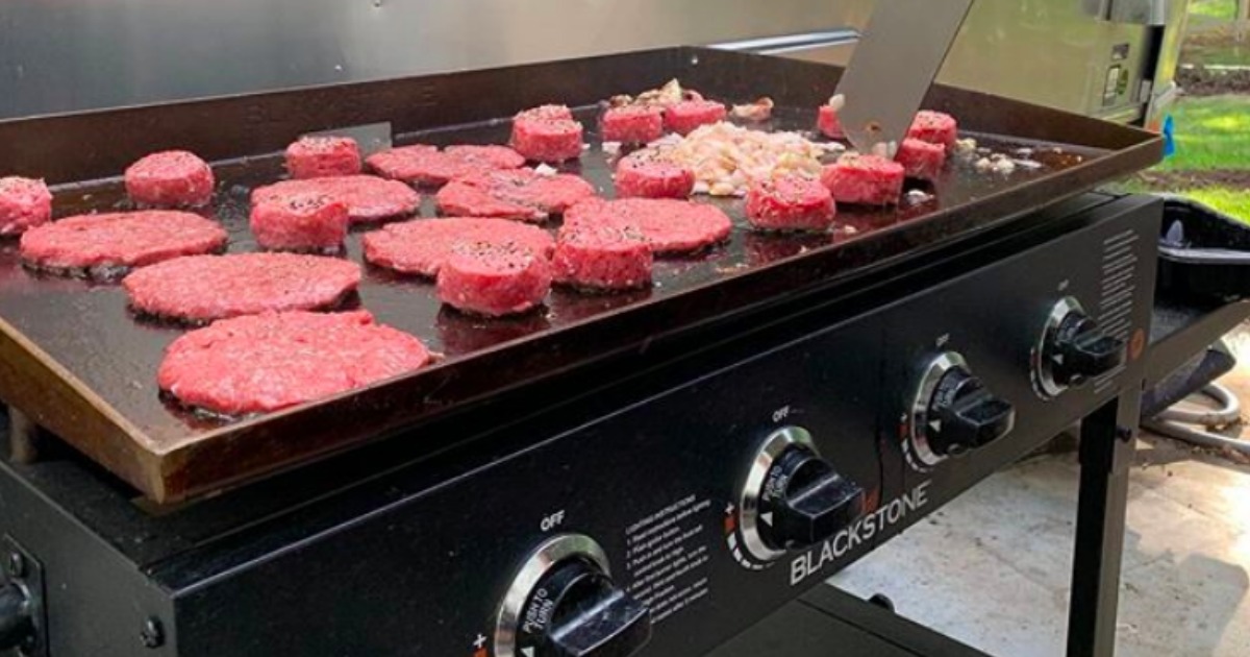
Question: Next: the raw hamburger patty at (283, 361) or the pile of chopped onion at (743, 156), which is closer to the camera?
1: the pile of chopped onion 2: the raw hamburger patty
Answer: 2

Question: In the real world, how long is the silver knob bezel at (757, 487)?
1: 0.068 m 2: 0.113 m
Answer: 1

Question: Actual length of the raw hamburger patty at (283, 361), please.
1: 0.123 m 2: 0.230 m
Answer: 1

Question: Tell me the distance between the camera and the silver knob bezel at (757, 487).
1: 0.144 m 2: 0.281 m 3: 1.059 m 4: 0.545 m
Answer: 3

